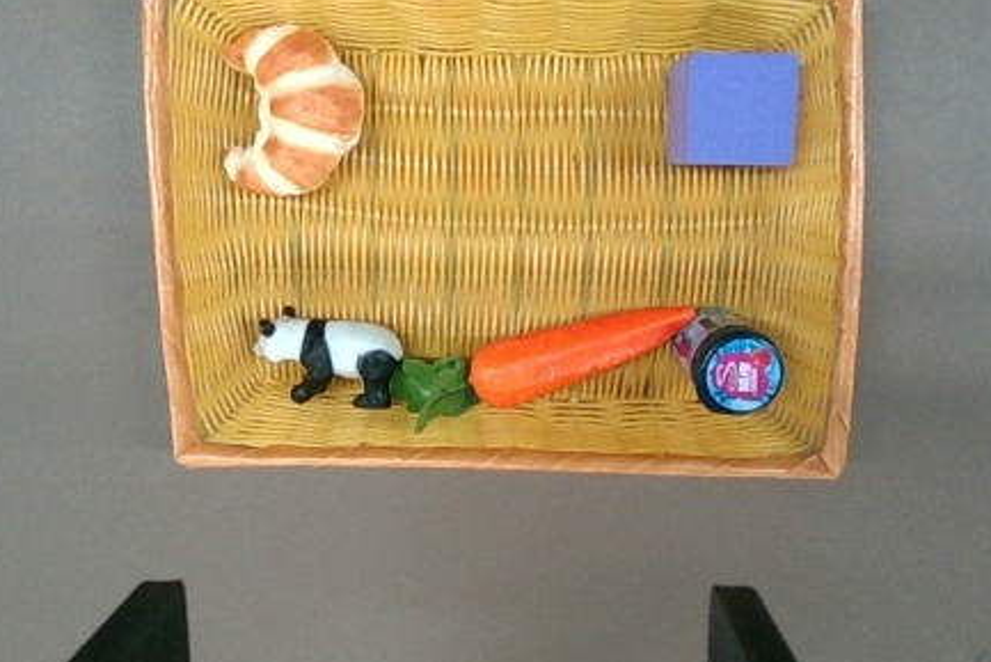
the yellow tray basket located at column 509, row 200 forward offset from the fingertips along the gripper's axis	39.9 cm
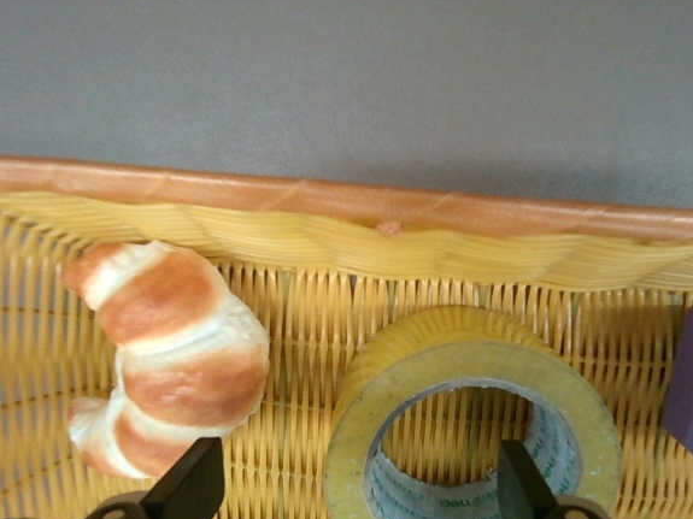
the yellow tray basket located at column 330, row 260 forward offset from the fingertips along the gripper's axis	3.3 cm
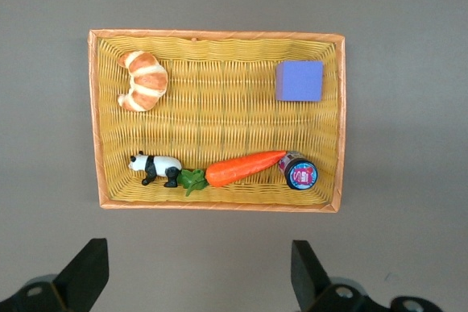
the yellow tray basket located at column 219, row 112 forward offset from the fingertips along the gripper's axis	39.1 cm
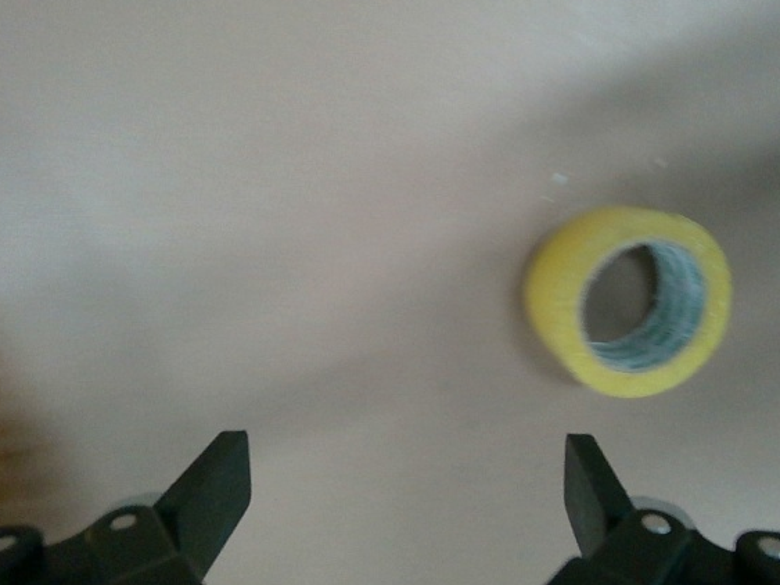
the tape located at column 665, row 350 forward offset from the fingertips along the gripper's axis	17.5 cm
